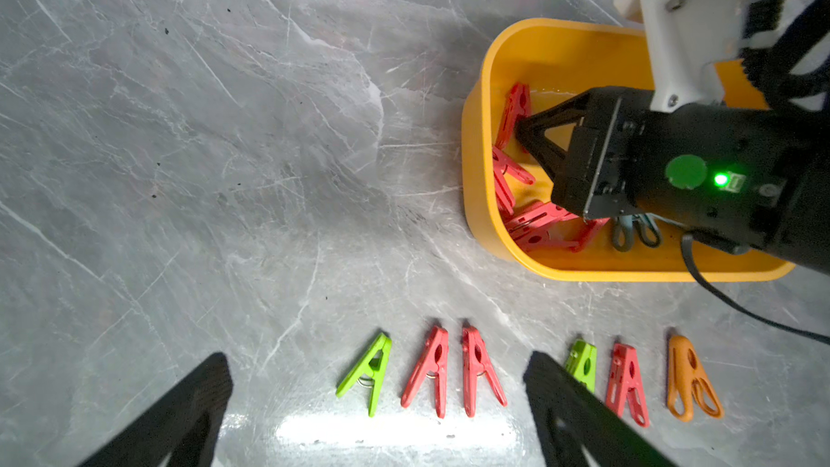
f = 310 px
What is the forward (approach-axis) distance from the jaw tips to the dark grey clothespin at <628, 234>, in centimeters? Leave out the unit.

14.4

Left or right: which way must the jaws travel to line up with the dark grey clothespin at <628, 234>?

right

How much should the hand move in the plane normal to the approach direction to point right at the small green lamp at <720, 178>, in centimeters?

right by 13.0, up by 4.0

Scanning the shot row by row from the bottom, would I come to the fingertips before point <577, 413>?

no

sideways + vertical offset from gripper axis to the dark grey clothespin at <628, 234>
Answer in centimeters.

right by 19.7, down by 5.0

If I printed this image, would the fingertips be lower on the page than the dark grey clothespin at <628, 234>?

yes

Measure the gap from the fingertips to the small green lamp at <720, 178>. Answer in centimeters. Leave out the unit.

14.3

